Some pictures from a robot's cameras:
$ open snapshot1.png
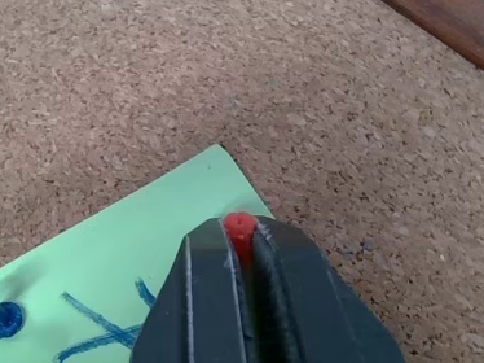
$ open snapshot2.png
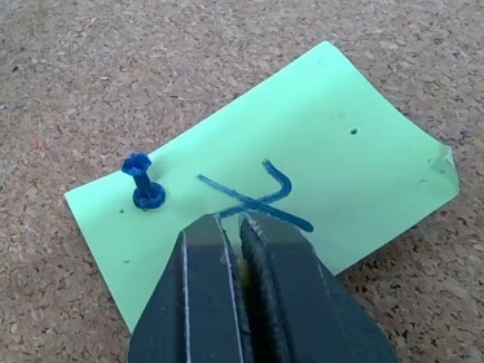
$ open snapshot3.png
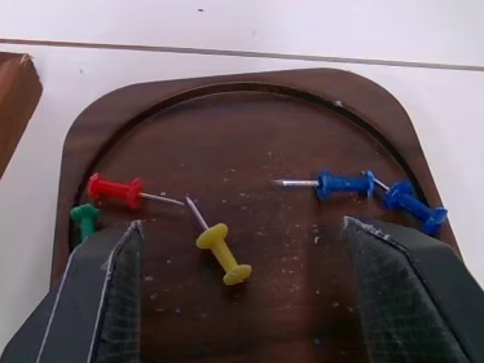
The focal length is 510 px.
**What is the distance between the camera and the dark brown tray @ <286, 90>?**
15.7 cm

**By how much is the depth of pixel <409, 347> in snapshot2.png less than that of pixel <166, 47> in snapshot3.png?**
8.4 cm

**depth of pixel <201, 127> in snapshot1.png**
12.7 cm

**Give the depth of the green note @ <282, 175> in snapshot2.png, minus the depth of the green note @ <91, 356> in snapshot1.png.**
2.3 cm

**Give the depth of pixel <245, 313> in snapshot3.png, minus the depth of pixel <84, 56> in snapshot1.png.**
-2.6 cm

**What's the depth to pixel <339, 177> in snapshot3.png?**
13.7 cm

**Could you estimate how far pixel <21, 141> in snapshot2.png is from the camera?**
13.1 cm

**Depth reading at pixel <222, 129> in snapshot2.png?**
13.2 cm

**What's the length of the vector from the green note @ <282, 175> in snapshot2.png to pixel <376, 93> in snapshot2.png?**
3.5 cm

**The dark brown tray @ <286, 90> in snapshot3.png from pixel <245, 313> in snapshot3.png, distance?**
7.2 cm

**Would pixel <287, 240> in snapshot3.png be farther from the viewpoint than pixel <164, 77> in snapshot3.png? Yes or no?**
no

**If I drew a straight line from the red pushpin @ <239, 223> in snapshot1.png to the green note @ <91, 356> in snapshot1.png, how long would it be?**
3.9 cm

